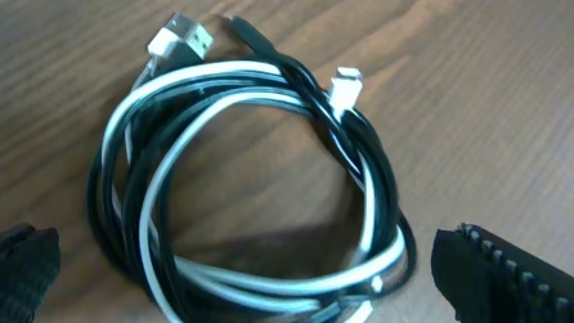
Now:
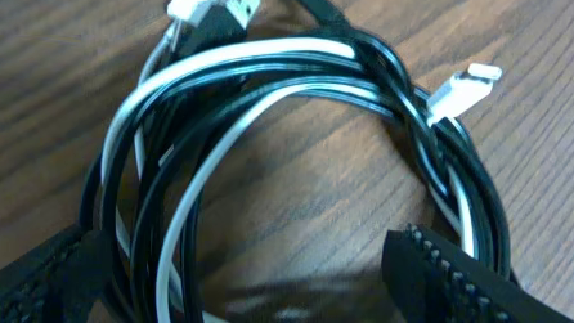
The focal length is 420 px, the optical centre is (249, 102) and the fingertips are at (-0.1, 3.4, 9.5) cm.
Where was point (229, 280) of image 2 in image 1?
[197, 240]
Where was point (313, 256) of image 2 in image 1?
[261, 221]
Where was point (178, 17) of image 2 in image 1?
[155, 53]
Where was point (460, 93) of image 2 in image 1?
[341, 89]
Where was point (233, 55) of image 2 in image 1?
[190, 75]
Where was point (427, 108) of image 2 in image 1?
[330, 105]
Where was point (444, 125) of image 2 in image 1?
[349, 119]
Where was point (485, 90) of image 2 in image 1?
[357, 86]
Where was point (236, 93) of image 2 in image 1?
[194, 102]
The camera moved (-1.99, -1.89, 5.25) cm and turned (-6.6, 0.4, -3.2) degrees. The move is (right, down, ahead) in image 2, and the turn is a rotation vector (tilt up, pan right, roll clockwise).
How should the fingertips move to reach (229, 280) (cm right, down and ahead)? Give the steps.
In image 1: (197, 240)
Lens distortion: small
With the camera's turn undone = (197, 240) rotated by (6.6, -0.4, 3.2) degrees = (190, 185)
Disparity in y = 185 - 280 = -95 px
Pixels from centre = 185 - 102 = 83 px
Depth = (focal length × move down - pixels from centre × move ahead) / disparity = (420 × (-1.89) - 83 × 5.25) / (-95) = (-793.8 - 435.75) / (-95) = -1229.55 / (-95) = 12.9 cm
Right of the camera = (x - centre x) × depth / focal length = (229 - 249) × 12.9 / 420 = -0.6 cm
Down from the camera = (y - centre y) × depth / focal length = (280 - 102) × 12.9 / 420 = 5.5 cm
From the fingertips = (right, down, depth) - fingertips = (-0.6, 5.5, 12.9) - (-0.1, 3.4, 9.5) = (-0.5, 2.1, 3.4) cm
Is that point where the fingertips would close? no
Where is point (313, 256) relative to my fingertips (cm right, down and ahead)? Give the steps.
In image 1: (261, 221)
Lens distortion: small
With the camera's turn undone = (261, 221) rotated by (6.6, -0.4, 3.2) degrees = (253, 171)
Disparity in y = 171 - 256 = -85 px
Pixels from centre = 171 - 102 = 69 px
Depth = (focal length × move down - pixels from centre × move ahead) / disparity = (420 × (-1.89) - 69 × 5.25) / (-85) = (-793.8 - 362.25) / (-85) = -1156.05 / (-85) = 13.6 cm
Right of the camera = (x - centre x) × depth / focal length = (313 - 249) × 13.6 / 420 = 2.1 cm
Down from the camera = (y - centre y) × depth / focal length = (256 - 102) × 13.6 / 420 = 5.0 cm
From the fingertips = (right, down, depth) - fingertips = (2.1, 5.0, 13.6) - (-0.1, 3.4, 9.5) = (2.2, 1.6, 4.1) cm
Is that point where the fingertips would close? no
